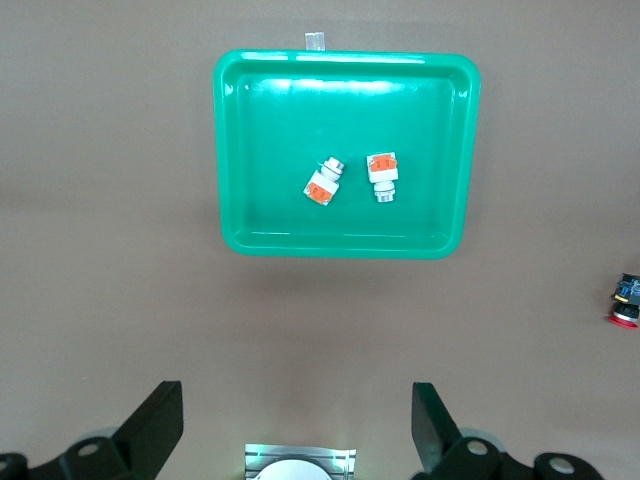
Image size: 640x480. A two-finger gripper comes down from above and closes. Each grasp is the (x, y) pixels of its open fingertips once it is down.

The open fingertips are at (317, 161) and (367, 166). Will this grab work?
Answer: No

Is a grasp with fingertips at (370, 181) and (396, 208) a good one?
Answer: No

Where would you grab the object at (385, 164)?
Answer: [[359, 177], [401, 175]]

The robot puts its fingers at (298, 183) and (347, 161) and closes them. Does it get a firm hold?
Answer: Yes

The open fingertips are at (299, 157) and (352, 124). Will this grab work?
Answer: No

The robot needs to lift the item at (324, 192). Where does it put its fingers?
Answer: [[308, 167], [343, 189]]

